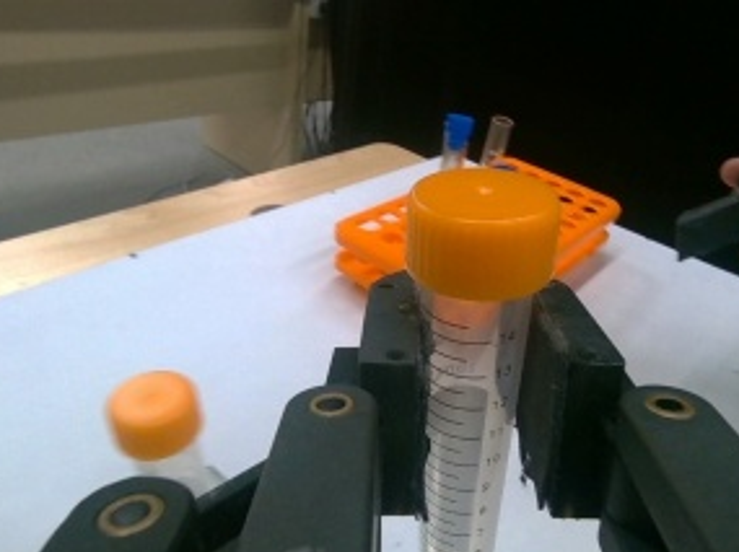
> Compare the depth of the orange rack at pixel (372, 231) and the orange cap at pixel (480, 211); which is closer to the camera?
The orange cap is in front.
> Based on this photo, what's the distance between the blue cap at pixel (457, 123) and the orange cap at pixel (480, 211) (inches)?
Best guess: 11.6 inches.
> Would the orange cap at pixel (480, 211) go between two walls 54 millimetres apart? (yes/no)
Yes
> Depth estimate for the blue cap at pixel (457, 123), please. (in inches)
About 14.0 inches from the camera.
